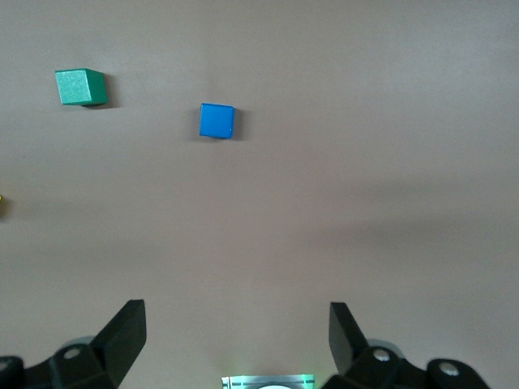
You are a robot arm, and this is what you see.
- Consider two statements: the green block near (x=80, y=87) is to the right of the blue block near (x=216, y=121), and the green block near (x=80, y=87) is to the left of the blue block near (x=216, y=121). Which statement fails, the second claim or the first claim?
- The first claim
- After a left-right flip of the image, is the blue block near (x=216, y=121) to the left or right of the green block near (x=80, y=87)?
- Left
